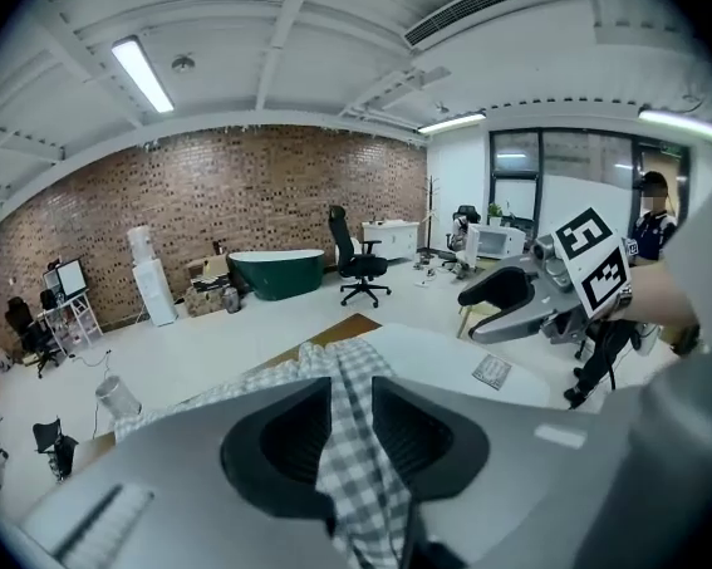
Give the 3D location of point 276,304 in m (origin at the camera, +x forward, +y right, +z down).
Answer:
(2.328, -1.015, 0.257)

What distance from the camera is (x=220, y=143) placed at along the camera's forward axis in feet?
6.28

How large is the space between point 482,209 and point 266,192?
395.6cm

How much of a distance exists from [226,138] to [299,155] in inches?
43.34

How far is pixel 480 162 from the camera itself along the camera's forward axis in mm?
3083

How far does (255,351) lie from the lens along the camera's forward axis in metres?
1.52

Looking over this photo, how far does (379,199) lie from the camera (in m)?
3.59

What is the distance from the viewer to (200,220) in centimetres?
208.2

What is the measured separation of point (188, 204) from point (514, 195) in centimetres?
551.6

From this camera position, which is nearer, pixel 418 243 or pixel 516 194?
pixel 516 194

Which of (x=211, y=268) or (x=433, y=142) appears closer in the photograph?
(x=211, y=268)

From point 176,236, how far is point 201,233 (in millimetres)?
362

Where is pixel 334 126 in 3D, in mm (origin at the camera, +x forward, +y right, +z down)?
(2634, -340, -2640)

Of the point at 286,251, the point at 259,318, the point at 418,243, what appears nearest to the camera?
the point at 259,318

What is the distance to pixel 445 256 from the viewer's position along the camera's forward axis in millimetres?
3999

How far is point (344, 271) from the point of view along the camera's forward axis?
2235 mm

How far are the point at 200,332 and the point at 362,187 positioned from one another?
3.37m

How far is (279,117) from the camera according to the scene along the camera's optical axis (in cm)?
217.5

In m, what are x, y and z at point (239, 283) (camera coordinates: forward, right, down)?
(2.518, -1.703, -0.021)

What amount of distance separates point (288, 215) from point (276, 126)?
4.609ft

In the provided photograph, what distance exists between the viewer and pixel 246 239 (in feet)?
8.25

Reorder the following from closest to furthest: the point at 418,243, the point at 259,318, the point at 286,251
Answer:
the point at 259,318 → the point at 286,251 → the point at 418,243

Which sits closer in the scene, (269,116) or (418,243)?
(269,116)
